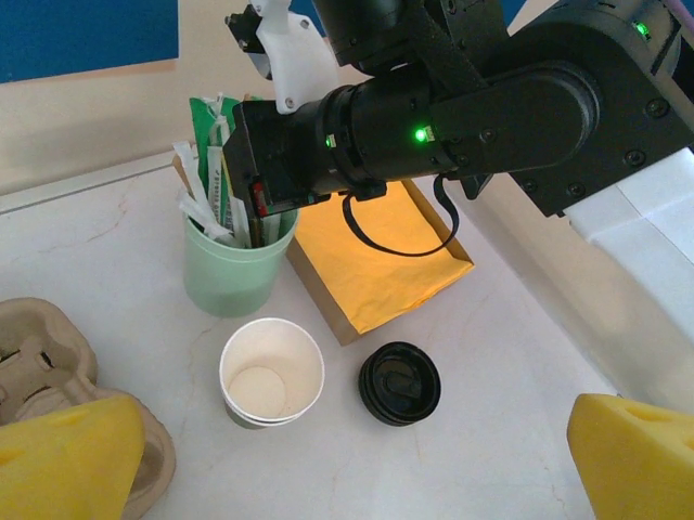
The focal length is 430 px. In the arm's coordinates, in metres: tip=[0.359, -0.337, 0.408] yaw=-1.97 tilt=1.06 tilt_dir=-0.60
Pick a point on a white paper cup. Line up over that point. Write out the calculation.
White paper cup: at (271, 371)
Spot straight below the gripper: (222, 507)
Offset right in the image ~ 0.031 m
Offset up in the image ~ 0.128 m
Image right, in the arm's axes = (cos(yaw), sin(yaw)) = (cos(-1.97), sin(-1.97)) = (-0.389, -0.921)
Image up, in the arm's axes = (-sin(yaw), cos(yaw)) = (0.921, -0.389)
Move = offset right * image right + offset up * image up = 0.031 * (-0.389, -0.921) + 0.128 * (0.921, -0.389) = (0.106, -0.078) m
New position = tip + move = (0.359, -0.337) + (0.106, -0.078) = (0.465, -0.415) m
Distance to move = sqrt(0.106**2 + (-0.078)**2) = 0.132 m
Lined up already (within 0.02 m)? 0.132 >= 0.02, so no
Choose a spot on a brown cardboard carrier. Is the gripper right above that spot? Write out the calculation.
Brown cardboard carrier: at (49, 362)
Spot straight below the gripper: (222, 507)
Offset right in the image ~ -0.172 m
Offset up in the image ~ 0.110 m
Image right, in the arm's axes = (cos(yaw), sin(yaw)) = (cos(-1.97), sin(-1.97)) = (-0.389, -0.921)
Image up, in the arm's axes = (-sin(yaw), cos(yaw)) = (0.921, -0.389)
Move = offset right * image right + offset up * image up = -0.172 * (-0.389, -0.921) + 0.110 * (0.921, -0.389) = (0.168, 0.116) m
New position = tip + move = (0.359, -0.337) + (0.168, 0.116) = (0.527, -0.221) m
Distance to move = sqrt(0.168**2 + 0.116**2) = 0.204 m
Lined up (within 0.02 m)? 0.204 >= 0.02, so no
